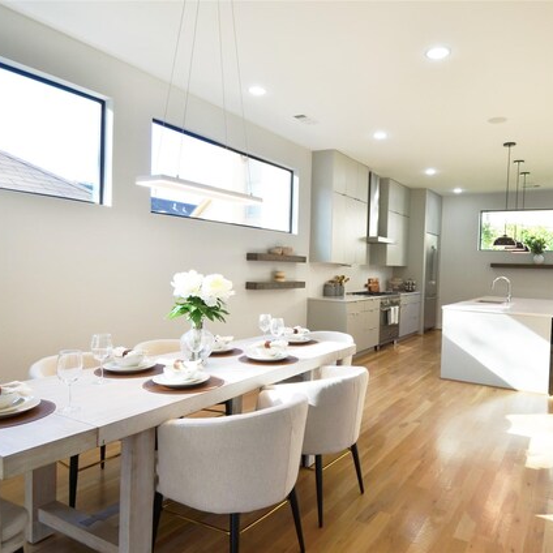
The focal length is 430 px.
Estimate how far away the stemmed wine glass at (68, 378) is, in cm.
161.9
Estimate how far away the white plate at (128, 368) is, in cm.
220.5
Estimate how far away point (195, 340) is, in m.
2.248
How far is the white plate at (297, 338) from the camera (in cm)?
308.4
